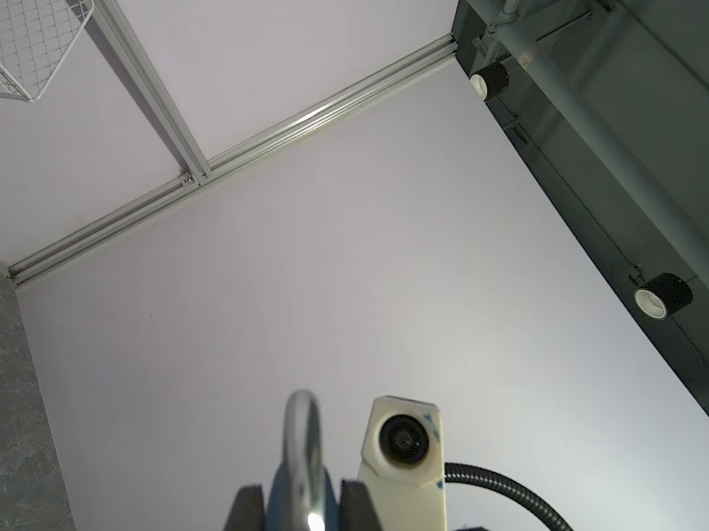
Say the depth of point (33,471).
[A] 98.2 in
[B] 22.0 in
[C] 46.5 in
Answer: B
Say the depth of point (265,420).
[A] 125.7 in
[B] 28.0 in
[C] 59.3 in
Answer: B
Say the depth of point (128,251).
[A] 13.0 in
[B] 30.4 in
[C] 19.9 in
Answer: B
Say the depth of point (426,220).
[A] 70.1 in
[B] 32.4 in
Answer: B
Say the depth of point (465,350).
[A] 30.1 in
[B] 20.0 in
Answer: A
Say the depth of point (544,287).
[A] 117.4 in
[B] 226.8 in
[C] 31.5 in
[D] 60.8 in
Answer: C
